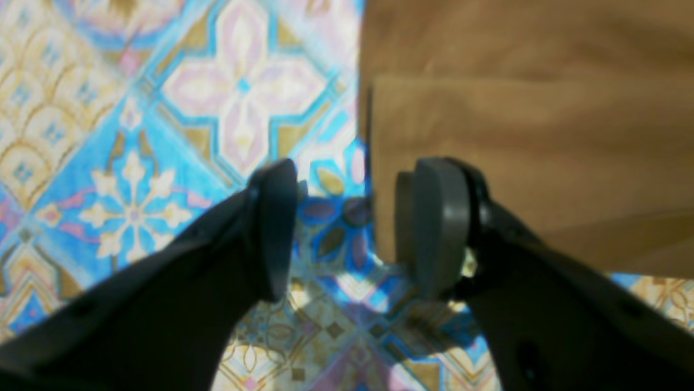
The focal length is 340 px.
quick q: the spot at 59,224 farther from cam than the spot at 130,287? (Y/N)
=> Y
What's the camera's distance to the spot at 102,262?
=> 191 millimetres
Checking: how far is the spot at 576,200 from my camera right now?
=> 163 millimetres
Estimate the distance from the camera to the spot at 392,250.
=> 177 millimetres
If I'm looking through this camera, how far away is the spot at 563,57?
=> 162 millimetres
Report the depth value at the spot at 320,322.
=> 184 millimetres
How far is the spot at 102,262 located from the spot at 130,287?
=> 162 millimetres
